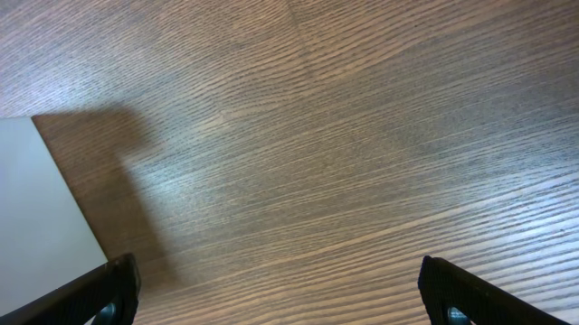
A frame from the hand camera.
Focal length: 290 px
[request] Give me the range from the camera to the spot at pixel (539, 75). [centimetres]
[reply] That's 18.8 centimetres.
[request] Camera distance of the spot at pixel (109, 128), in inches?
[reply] It's roughly 9.6 inches from the lens.
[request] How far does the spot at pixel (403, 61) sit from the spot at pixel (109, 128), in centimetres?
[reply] My estimate is 23.5 centimetres.
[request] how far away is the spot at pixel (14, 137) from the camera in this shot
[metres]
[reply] About 0.232 metres from the camera.
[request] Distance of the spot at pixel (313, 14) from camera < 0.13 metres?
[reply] no
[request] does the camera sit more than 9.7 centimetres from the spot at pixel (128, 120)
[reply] yes
